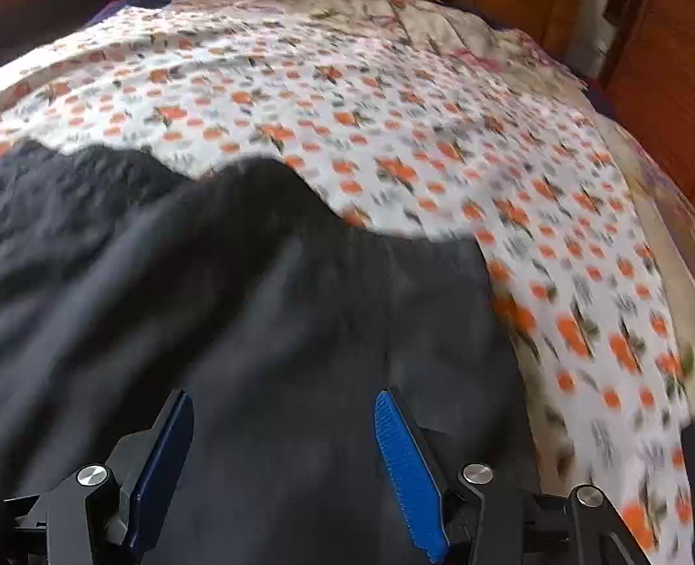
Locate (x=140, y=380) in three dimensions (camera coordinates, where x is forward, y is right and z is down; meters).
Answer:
(0.155, -0.089, 0.043)

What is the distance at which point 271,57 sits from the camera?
0.605m

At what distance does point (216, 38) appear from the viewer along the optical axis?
2.120 feet

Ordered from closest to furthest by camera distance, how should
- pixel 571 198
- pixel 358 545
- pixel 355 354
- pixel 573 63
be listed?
pixel 358 545 → pixel 355 354 → pixel 571 198 → pixel 573 63

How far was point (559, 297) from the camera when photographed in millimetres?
340

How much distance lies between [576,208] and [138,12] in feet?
3.599

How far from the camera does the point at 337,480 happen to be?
6.33 inches

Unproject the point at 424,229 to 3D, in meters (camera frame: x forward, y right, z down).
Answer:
(0.356, 0.070, -0.047)

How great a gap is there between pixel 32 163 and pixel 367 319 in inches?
12.70

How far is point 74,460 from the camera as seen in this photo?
11.7 centimetres

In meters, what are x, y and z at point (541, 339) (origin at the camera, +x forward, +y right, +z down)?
(0.298, 0.160, 0.044)

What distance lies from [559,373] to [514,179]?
0.931 feet

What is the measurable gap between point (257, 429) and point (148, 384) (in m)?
0.053

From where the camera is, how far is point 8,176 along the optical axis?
0.239 metres

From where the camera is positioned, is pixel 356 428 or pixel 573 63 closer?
pixel 356 428

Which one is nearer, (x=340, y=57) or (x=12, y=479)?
(x=12, y=479)

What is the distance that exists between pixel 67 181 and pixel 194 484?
257mm

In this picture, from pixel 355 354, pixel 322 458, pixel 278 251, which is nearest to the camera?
pixel 322 458

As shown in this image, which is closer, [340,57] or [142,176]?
[142,176]

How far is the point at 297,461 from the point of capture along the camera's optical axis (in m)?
0.161

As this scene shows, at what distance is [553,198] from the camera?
0.467m

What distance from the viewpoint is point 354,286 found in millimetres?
252

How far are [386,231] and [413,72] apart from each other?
507mm
